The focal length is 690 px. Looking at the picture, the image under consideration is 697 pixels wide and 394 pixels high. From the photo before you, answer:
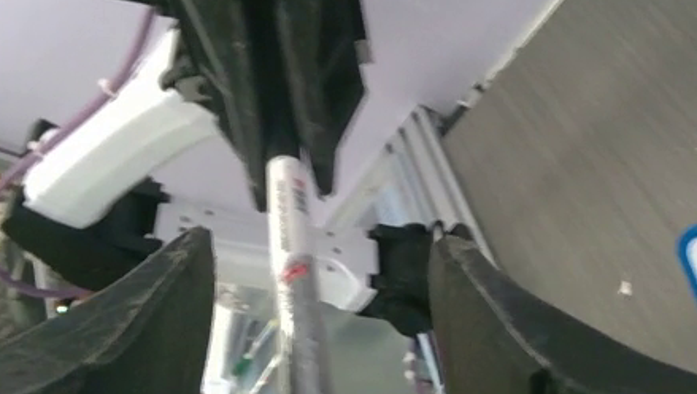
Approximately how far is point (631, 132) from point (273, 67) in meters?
0.473

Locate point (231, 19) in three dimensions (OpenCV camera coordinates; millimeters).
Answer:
(-38, -57, 219)

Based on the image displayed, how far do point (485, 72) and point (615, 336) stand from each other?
16.02 inches

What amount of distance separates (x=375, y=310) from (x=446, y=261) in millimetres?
506

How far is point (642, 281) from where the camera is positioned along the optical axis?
564 millimetres

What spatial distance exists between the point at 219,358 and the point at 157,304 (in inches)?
41.26

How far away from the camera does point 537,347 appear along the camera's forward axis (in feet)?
0.272

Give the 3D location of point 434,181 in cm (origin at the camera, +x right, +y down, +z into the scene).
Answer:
(10.3, -1.9, 83.7)

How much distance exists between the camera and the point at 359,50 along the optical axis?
261 millimetres

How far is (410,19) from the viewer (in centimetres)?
82.4

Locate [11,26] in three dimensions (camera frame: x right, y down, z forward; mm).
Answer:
(-367, -186, 729)

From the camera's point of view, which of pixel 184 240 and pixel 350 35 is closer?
pixel 184 240

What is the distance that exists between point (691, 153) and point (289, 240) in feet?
1.608

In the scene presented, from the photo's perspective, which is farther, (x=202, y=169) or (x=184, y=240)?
(x=202, y=169)

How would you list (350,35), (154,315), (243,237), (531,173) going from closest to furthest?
(154,315), (350,35), (243,237), (531,173)

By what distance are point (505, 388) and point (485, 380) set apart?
1.2 centimetres

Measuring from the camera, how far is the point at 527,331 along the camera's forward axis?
8.9 centimetres

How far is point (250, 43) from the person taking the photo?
0.722 ft

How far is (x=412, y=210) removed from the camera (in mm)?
860

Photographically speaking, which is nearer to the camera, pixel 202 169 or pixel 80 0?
pixel 80 0

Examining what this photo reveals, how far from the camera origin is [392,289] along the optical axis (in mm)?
616

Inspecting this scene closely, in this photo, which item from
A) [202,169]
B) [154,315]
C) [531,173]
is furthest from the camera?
[202,169]

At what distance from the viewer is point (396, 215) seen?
0.884 metres
